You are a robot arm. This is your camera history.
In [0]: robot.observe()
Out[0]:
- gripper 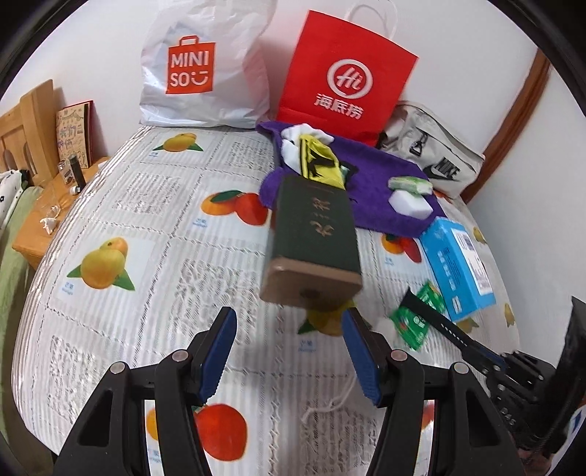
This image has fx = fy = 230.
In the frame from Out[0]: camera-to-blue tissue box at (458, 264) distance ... 10 inches
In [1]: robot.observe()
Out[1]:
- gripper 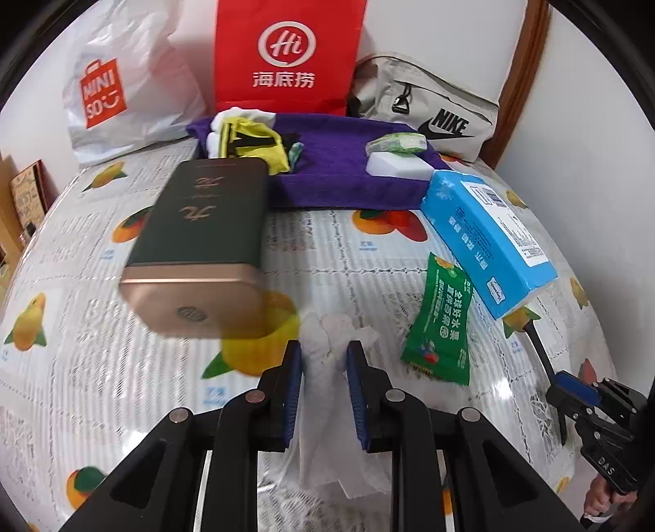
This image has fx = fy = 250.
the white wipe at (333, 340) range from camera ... 5 inches
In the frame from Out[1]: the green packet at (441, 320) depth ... 7 inches
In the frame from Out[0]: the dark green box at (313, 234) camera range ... 7 inches
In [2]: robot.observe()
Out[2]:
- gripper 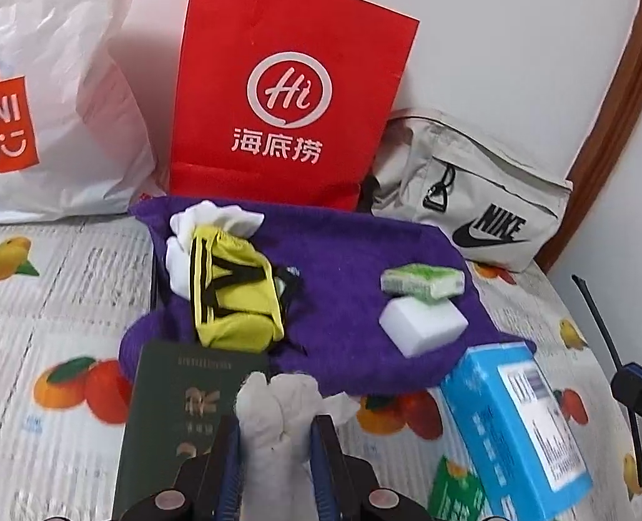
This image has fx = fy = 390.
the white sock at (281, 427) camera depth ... 4 inches
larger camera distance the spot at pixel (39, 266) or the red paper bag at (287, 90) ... The red paper bag at (287, 90)
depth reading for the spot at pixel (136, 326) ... 9 inches
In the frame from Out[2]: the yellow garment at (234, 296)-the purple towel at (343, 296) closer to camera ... The yellow garment
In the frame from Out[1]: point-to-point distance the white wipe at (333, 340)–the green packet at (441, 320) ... 4 inches
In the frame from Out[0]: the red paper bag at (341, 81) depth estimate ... 13 inches
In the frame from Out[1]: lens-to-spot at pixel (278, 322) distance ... 6 inches
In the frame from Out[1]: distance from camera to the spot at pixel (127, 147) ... 10 inches
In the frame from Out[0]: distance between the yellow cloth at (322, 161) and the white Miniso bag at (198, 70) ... 10 inches
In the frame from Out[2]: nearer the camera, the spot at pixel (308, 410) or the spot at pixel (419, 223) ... The spot at pixel (308, 410)
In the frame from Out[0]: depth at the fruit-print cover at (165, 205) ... 9 inches
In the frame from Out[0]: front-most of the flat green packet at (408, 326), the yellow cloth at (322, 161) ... The flat green packet
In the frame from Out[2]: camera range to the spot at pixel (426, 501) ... 9 inches
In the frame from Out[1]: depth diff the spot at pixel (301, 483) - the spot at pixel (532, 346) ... -3 inches
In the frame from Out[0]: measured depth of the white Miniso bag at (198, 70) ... 9 inches
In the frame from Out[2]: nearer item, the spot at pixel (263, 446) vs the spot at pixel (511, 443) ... The spot at pixel (263, 446)
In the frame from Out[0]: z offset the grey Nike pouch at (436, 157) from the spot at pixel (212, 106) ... 5 inches
